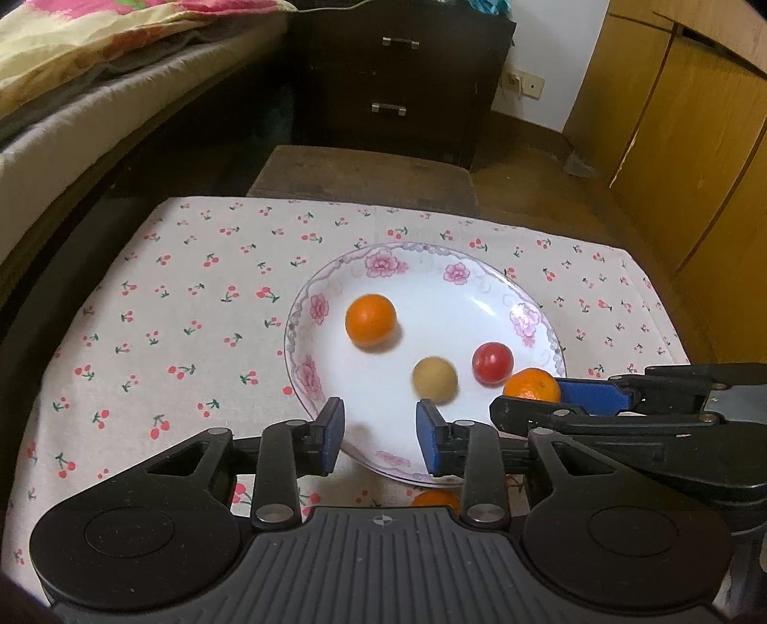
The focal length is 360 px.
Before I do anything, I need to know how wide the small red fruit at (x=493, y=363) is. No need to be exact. About 3 cm across.
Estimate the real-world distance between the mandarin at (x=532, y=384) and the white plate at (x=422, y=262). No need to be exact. I get 14 cm.
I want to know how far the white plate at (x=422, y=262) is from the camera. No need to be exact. Around 28 cm.
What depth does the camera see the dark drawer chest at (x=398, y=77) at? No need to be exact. Around 77 cm.
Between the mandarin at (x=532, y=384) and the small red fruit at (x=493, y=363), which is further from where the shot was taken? My answer is the small red fruit.
